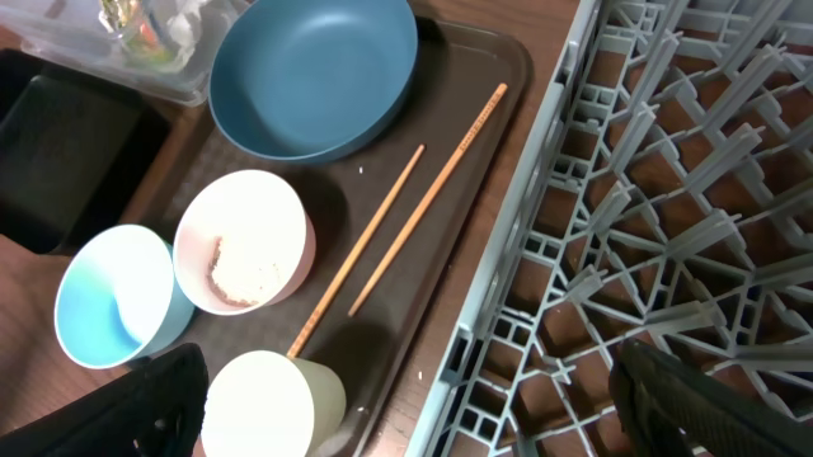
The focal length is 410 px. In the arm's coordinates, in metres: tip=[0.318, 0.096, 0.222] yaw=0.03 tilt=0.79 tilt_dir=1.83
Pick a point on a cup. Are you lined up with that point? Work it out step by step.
Cup: at (122, 311)
Spot straight below the gripper: (465, 373)
Gap right in the picture ≈ -0.323 m
Gap up in the picture ≈ 0.052 m
Picture right, in the arm's axes = (cos(yaw), sin(yaw)) = (cos(0.03), sin(0.03)) = (1.000, 0.030)
Picture up, in the arm's axes = (-sin(yaw), cos(yaw)) = (-0.030, 1.000)
Move = gap right × picture right + gap up × picture up = -0.323 × (1.000, 0.030) + 0.052 × (-0.030, 1.000) = (-0.325, 0.042) m
New position = tip + move = (0.318, 0.096) + (-0.325, 0.042) = (-0.007, 0.138) m
Length of the move = √((-0.325)² + 0.042²) = 0.328 m
Lined up (within 0.02 m)? 0.328 ≥ 0.02, so no
